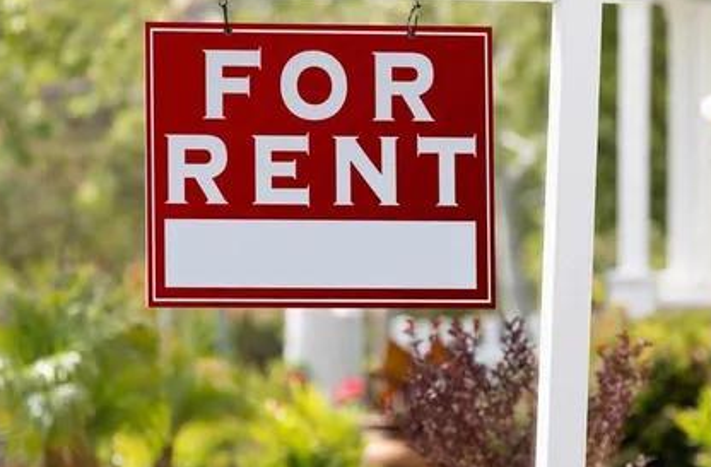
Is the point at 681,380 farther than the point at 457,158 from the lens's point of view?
Yes

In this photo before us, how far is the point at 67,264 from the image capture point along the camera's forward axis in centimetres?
5465

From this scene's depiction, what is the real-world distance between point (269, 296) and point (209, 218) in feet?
0.89

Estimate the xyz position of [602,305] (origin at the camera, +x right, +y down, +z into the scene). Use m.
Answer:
(2.17, 0.63, 33.57)

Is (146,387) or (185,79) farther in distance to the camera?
(146,387)

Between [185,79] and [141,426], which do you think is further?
[141,426]

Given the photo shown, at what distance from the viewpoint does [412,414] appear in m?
14.6

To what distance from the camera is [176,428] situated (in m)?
20.4

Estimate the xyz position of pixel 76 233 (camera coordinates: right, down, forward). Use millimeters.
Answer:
(-4005, 0, 54853)

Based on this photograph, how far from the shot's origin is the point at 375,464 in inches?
1070

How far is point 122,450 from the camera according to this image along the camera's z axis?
24171mm

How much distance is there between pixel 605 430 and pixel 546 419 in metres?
5.34

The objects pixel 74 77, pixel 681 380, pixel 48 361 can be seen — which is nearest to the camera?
pixel 48 361

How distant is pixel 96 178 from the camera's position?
161ft

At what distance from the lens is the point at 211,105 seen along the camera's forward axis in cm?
1035

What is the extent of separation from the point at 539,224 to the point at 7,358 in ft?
180

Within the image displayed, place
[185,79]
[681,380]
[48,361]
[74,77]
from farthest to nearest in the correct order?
[74,77]
[681,380]
[48,361]
[185,79]

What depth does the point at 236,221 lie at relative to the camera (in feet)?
34.0

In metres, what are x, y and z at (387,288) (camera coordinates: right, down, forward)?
(0.09, 0.15, 10.35)

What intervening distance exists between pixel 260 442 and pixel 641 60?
7.17m

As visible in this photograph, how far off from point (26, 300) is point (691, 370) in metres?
8.99

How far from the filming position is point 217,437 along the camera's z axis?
24943 millimetres

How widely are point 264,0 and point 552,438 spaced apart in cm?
3366
